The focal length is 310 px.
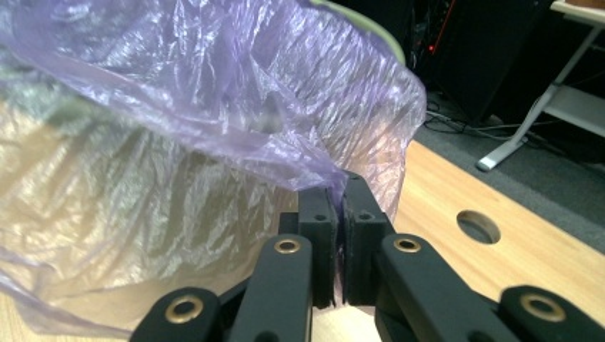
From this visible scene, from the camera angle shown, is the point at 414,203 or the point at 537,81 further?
the point at 537,81

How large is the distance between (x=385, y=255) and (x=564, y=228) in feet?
5.452

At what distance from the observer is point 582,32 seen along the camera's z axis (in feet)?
4.478

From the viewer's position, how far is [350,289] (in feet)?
0.257

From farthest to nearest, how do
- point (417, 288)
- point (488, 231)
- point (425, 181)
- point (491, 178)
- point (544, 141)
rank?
1. point (544, 141)
2. point (491, 178)
3. point (425, 181)
4. point (488, 231)
5. point (417, 288)

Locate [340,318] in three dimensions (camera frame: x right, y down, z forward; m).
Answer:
(0.032, 0.124, 0.260)

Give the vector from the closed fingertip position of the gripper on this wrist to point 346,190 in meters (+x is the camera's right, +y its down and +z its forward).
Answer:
(0.004, -0.001, -0.020)

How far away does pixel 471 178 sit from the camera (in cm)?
42.5

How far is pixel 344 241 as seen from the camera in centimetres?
8.2

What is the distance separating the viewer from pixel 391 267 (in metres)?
0.063

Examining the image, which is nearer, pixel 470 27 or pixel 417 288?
pixel 417 288

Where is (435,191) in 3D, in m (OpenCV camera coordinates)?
(0.171, 0.026, 0.395)

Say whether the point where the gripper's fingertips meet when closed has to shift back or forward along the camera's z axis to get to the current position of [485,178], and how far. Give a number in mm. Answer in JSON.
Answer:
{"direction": "forward", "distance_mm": 1374}

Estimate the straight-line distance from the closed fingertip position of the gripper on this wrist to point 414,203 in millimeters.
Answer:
294

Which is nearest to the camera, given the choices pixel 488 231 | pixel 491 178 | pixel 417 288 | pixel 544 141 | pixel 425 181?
pixel 417 288

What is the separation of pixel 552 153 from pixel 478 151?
46.5 cm

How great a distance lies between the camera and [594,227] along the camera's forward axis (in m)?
1.323

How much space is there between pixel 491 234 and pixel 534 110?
5.182 feet

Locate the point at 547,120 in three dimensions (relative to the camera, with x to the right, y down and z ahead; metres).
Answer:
(1.337, -0.276, 1.678)

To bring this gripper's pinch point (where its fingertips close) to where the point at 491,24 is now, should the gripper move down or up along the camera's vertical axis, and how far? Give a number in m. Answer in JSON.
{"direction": "up", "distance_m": 0.703}

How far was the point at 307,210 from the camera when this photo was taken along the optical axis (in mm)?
81

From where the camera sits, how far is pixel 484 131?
5.886 feet

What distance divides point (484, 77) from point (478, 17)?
304 mm

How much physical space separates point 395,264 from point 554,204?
176.1cm

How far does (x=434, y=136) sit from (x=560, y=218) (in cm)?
67.7

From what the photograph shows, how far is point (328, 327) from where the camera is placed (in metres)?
0.253

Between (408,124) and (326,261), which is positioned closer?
(326,261)
